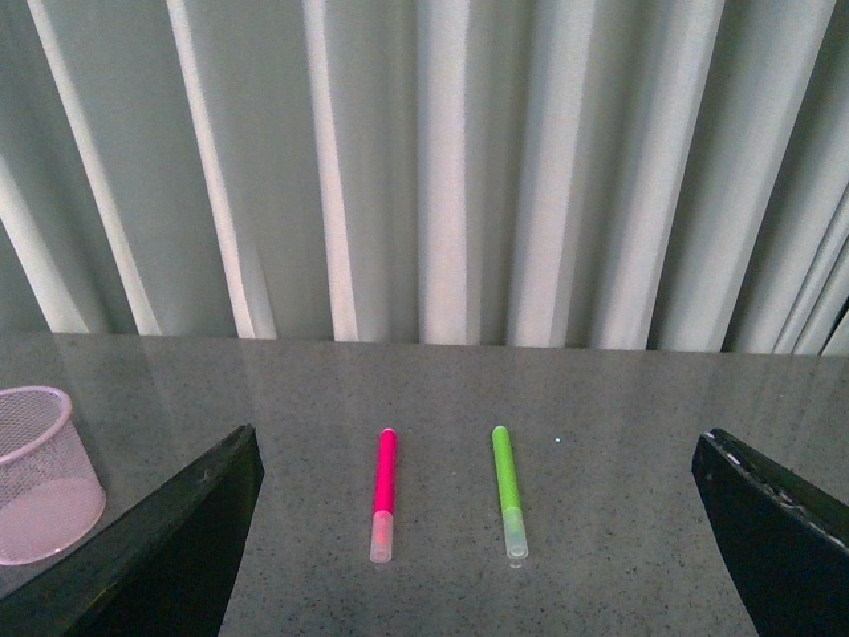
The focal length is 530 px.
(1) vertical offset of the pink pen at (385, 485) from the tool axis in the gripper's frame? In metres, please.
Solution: 0.263 m down
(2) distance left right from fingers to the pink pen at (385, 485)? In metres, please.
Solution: 0.042 m left
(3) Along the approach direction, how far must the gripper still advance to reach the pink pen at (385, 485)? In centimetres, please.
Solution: 23.6 cm
